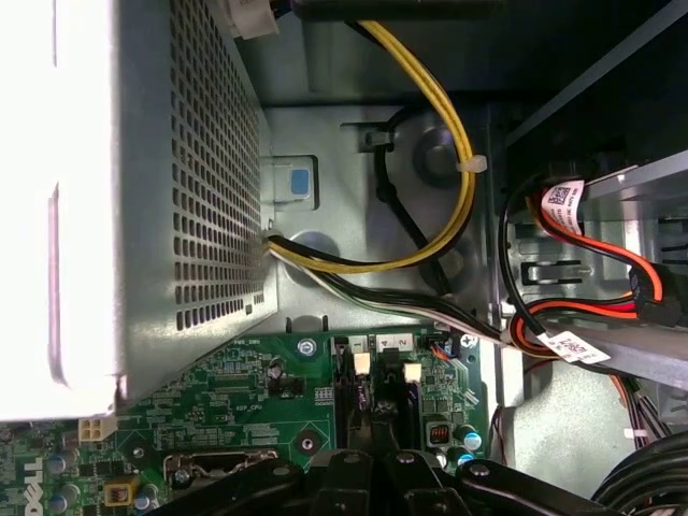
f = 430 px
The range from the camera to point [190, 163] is 0.081 m.
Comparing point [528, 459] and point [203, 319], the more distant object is point [528, 459].
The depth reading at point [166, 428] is 0.189 m.
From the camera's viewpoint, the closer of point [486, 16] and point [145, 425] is point [486, 16].
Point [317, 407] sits 0.191 m from the camera.
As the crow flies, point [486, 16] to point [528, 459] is 0.209 m.
